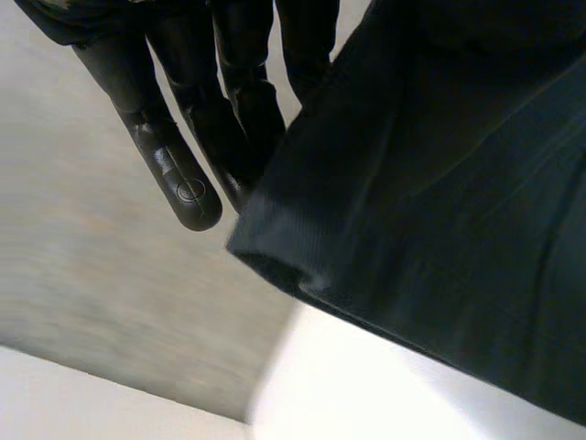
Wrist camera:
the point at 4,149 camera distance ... 0.619 m
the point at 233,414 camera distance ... 0.778 m
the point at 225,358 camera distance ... 0.763 m
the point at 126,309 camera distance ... 0.699 m
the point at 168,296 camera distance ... 0.719 m
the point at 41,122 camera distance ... 0.631 m
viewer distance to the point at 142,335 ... 0.712 m
